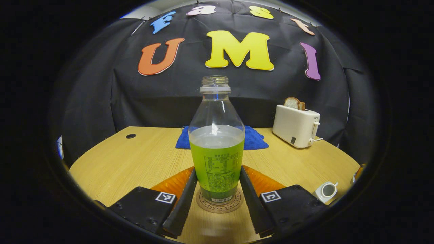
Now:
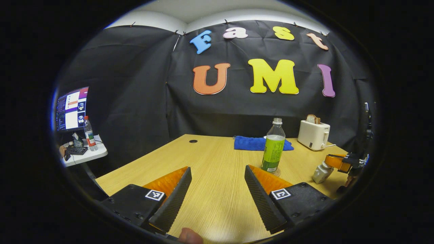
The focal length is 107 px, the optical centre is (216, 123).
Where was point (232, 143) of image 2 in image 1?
[176, 137]
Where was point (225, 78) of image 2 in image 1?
[175, 53]
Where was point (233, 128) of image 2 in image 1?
[181, 116]
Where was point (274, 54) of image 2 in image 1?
[244, 27]
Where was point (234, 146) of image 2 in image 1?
[177, 143]
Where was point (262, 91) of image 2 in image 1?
[222, 65]
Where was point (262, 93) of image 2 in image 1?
[222, 68]
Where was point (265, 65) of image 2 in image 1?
[229, 37]
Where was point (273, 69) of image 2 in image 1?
[239, 40]
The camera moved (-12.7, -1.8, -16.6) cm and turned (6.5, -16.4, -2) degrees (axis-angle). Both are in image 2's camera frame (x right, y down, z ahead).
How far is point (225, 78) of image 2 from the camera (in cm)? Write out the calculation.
Same point in image 1: (175, 53)
Lens distortion: too large to triangulate
Estimated depth: about 65.0 cm
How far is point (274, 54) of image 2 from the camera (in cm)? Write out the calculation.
Same point in image 1: (244, 27)
Lens distortion: too large to triangulate
Estimated depth: about 49.6 cm
